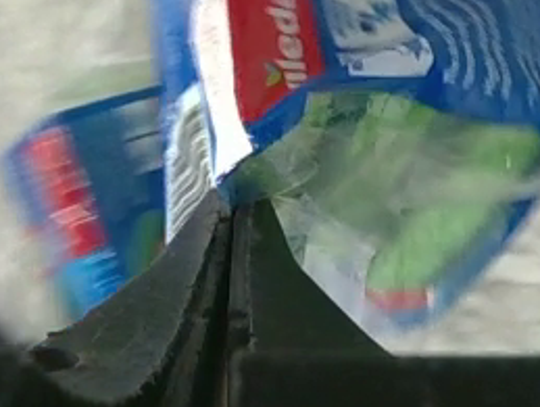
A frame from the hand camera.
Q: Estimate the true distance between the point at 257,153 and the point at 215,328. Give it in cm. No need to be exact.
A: 4 cm.
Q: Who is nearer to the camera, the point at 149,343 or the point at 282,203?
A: The point at 149,343.
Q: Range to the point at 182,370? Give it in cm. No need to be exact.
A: 8 cm.
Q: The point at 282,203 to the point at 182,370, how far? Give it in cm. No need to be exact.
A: 6 cm.
